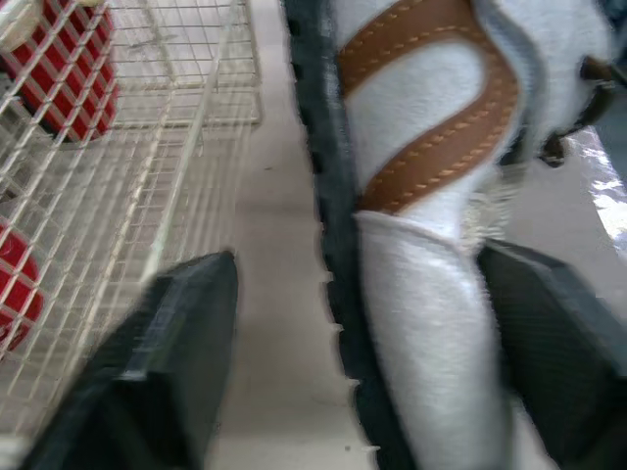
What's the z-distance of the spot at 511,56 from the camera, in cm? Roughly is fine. 8 centimetres
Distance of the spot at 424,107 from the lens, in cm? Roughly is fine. 7 centimetres
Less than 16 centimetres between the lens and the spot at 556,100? Yes
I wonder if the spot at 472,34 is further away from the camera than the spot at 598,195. No
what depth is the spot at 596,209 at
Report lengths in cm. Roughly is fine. 24 centimetres
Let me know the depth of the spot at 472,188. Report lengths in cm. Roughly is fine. 7 centimetres
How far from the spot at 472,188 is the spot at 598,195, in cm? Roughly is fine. 24 centimetres
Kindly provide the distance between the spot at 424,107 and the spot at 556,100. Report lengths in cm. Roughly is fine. 3 centimetres
